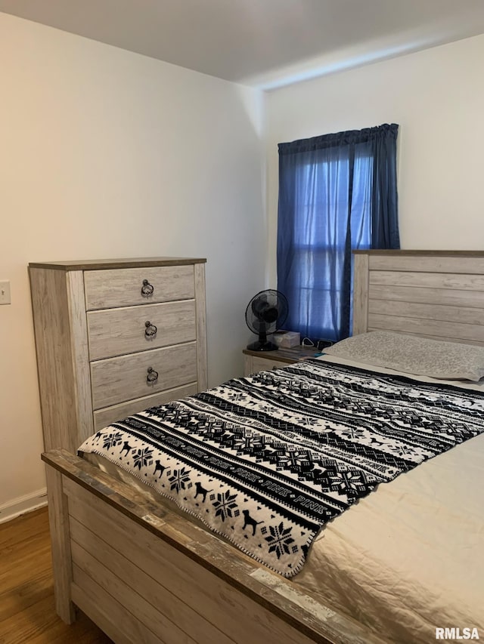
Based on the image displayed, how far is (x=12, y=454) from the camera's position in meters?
2.66

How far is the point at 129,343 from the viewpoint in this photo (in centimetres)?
259

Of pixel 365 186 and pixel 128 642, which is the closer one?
pixel 128 642

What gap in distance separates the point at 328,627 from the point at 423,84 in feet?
10.1

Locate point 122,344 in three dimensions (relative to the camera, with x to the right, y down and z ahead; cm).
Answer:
(-61, 12, 256)

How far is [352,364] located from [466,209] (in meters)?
1.20

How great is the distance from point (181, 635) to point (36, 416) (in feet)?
5.68

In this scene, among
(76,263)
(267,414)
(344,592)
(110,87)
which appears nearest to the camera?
(344,592)

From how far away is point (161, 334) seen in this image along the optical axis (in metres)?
2.74

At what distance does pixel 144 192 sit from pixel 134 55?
2.61ft

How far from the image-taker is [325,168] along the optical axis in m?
3.51

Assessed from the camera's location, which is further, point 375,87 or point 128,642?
point 375,87

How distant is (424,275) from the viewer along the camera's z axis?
298cm

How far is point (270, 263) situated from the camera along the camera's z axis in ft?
13.3

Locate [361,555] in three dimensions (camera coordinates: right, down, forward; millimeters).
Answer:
(267, 524, 1123)

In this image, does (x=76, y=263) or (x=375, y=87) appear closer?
(x=76, y=263)

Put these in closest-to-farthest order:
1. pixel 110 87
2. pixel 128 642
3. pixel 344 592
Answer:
pixel 344 592 → pixel 128 642 → pixel 110 87

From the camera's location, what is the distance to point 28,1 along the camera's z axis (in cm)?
231

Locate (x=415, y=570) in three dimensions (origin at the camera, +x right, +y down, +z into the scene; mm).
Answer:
(367, 526, 1059)

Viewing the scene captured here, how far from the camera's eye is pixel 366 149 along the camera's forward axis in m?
3.29

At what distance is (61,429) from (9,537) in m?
0.56

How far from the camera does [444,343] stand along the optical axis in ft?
8.73

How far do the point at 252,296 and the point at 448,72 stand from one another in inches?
78.0
